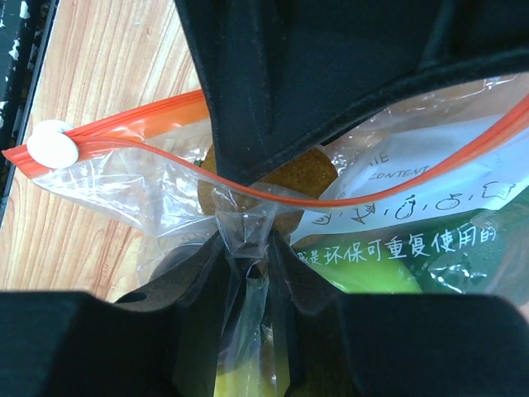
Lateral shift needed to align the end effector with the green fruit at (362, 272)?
Right: 5.1 cm
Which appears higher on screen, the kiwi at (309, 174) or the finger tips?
The kiwi at (309, 174)
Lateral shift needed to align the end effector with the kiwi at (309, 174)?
Right: 3.0 cm
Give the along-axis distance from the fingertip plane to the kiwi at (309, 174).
3.0 cm
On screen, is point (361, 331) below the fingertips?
Yes
